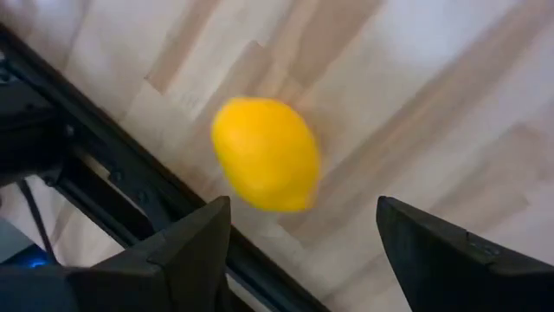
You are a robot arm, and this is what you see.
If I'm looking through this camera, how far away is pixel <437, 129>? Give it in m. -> 0.151 meters.
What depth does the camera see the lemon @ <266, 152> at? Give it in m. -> Approximately 0.140 meters.
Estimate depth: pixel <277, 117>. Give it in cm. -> About 14.7 centimeters from the camera.
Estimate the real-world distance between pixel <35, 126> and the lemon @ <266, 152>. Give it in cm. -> The distance is about 15.3 centimeters.
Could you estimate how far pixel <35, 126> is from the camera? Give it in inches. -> It's roughly 6.9 inches from the lens.
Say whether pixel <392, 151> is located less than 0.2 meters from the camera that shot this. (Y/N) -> Y
